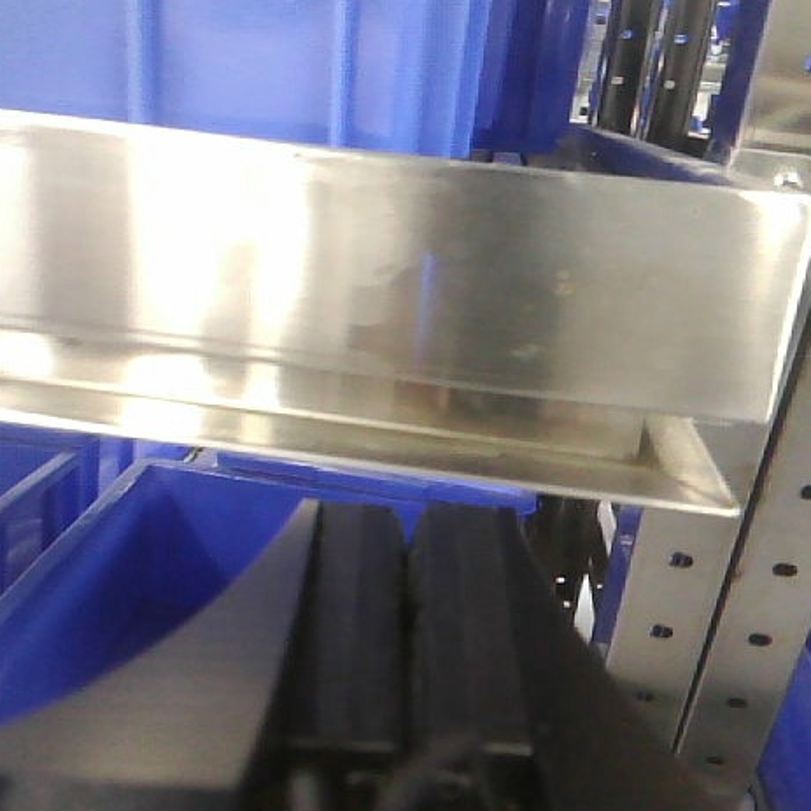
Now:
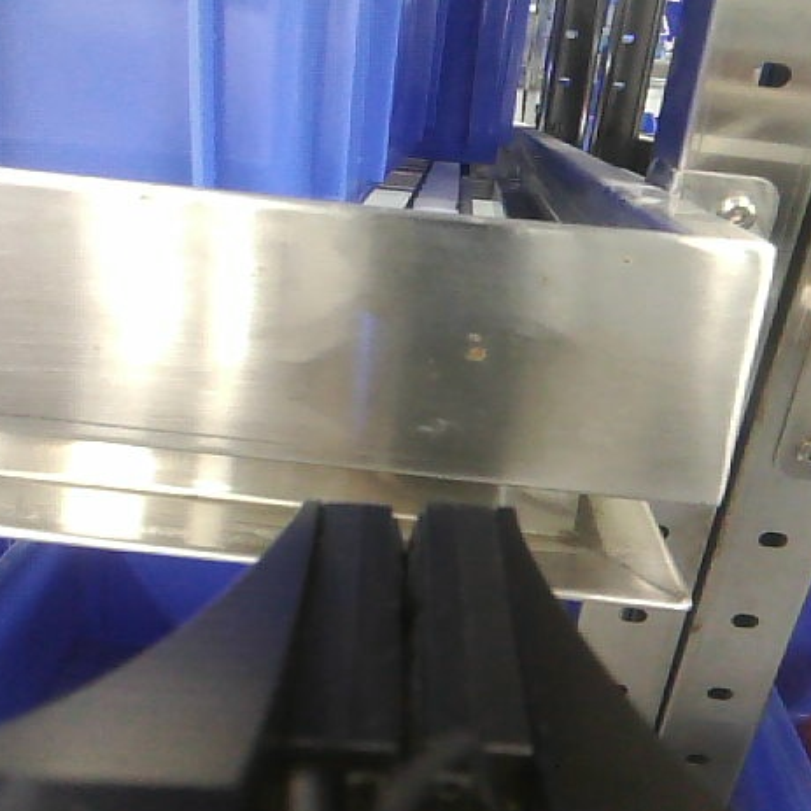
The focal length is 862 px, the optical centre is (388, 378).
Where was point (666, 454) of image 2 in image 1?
[723, 380]
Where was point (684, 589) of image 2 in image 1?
[734, 503]
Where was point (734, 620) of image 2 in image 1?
[775, 569]
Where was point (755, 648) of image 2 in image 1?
[794, 599]
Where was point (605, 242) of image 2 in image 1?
[676, 197]
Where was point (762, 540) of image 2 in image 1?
[803, 493]
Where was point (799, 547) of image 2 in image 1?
out of view
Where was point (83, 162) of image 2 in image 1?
[237, 129]
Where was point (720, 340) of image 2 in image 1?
[772, 282]
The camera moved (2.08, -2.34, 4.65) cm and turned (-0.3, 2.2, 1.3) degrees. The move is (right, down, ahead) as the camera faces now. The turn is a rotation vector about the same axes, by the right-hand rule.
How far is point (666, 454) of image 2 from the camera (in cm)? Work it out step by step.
In image 1: (723, 380)
Lens distortion: small
With the camera's turn undone = (723, 380) rotated by (0.3, -2.2, -1.3) degrees = (685, 368)
Disparity in y = 368 - 454 = -86 px
Pixels from centre = 368 - 378 = -10 px
Depth = (focal length · move down - pixels from centre · move ahead) / disparity = (862 · (-2.34) - (-10) · 4.65) / (-86) = (-2017.08 - (-46.5)) / (-86) = -1970.58 / (-86) = 22.9 cm
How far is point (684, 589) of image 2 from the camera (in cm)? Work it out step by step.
In image 1: (734, 503)
Lens distortion: small
With the camera's turn undone = (734, 503) rotated by (0.3, -2.2, -1.3) degrees = (699, 489)
Disparity in y = 489 - 589 = -100 px
Pixels from centre = 489 - 378 = 111 px
Depth = (focal length · move down - pixels from centre · move ahead) / disparity = (862 · (-2.34) - 111 · 4.65) / (-100) = (-2017.08 - 516.15) / (-100) = -2533.23 / (-100) = 25.3 cm
